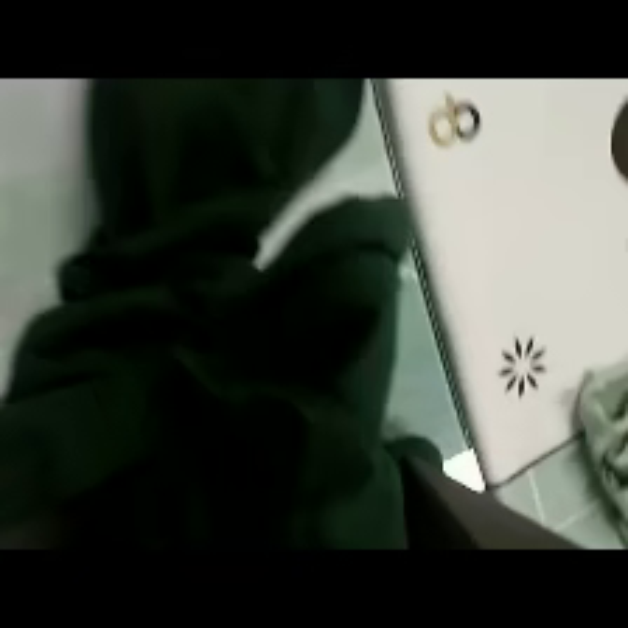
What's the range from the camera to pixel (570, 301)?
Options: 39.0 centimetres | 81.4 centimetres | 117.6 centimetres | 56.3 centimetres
39.0 centimetres
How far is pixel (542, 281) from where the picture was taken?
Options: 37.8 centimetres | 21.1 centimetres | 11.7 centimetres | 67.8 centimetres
37.8 centimetres
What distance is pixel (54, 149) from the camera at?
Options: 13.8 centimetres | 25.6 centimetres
25.6 centimetres
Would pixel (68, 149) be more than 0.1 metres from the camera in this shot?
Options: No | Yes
Yes
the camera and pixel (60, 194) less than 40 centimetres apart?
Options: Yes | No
Yes
